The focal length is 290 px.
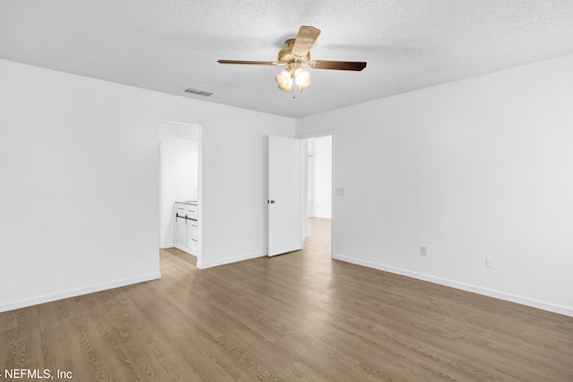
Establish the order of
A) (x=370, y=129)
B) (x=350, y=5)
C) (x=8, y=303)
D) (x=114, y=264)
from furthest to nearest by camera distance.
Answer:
(x=370, y=129) → (x=114, y=264) → (x=8, y=303) → (x=350, y=5)

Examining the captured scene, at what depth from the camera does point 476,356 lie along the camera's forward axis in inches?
90.2

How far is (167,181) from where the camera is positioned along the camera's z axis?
18.6 feet

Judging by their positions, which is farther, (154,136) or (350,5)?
(154,136)

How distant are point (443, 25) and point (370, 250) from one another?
10.5 ft

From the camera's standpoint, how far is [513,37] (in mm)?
2579

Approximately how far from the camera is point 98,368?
2.05 metres

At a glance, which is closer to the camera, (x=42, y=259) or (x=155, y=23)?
(x=155, y=23)

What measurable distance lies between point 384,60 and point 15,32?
10.9 feet

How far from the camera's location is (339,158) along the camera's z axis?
5.04 metres

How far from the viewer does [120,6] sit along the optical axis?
203 centimetres

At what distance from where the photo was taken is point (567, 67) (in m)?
2.98

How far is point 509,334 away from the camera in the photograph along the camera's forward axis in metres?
2.62

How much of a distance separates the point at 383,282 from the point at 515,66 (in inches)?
114

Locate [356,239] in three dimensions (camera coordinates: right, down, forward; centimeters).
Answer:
(113, 78, 482)

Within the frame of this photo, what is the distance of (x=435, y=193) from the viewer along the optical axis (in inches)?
155

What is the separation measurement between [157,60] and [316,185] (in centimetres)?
854

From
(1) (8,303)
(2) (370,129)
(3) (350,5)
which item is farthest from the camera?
(2) (370,129)

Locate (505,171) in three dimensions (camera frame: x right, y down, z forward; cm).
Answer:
(245, -22, 338)

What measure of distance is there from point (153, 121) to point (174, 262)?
2.26 m

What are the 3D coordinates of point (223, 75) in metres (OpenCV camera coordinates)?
(-0.73, -1.35, 3.38)

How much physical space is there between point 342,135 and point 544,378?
374cm
